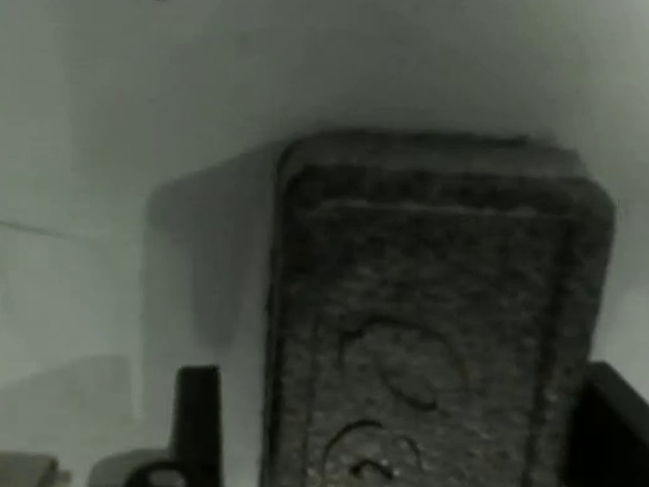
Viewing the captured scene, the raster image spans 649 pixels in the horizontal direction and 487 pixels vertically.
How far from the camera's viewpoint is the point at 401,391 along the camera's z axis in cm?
14.7

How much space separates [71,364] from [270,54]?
7.1cm

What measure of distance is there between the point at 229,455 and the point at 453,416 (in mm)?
55

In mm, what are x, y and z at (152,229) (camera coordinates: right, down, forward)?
(-32, -3, 175)

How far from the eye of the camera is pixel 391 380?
0.15 m

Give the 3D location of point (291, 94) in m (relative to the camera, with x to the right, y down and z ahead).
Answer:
(-0.006, -0.026, 0.168)

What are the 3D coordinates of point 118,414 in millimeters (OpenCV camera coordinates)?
(-41, 34, 184)

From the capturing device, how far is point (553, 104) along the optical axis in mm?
168

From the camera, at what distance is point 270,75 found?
168 mm

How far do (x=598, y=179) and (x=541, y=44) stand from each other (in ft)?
0.08

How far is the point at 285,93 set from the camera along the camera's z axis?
0.17m

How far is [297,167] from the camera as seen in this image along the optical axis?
0.15 meters

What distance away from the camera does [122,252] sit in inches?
6.93

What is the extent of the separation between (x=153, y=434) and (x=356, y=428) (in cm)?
5.5

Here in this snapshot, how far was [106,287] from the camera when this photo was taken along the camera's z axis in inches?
7.00

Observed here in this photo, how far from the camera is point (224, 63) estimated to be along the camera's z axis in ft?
0.55

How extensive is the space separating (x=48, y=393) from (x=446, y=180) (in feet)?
0.31

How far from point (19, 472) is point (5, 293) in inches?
2.89
